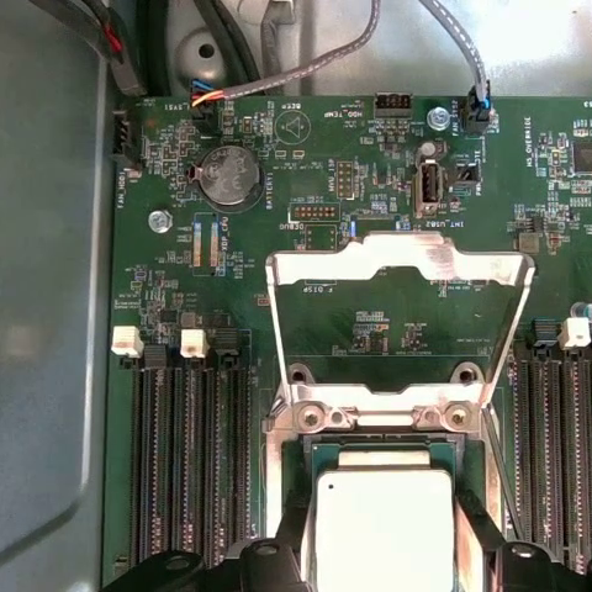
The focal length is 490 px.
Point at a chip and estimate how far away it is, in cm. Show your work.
Pixel: (588, 153)
Edges: (589, 141), (589, 173)
Apparent size = 173 − 141 = 32 px
Real size ≈ 1.1 cm
Distance from the camera = focal length × real size ÷ apparent size = 490 × 1.1 ÷ 32 = 16.8 cm
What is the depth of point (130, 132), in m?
0.16
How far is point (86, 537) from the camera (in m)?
0.15
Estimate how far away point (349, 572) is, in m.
0.14
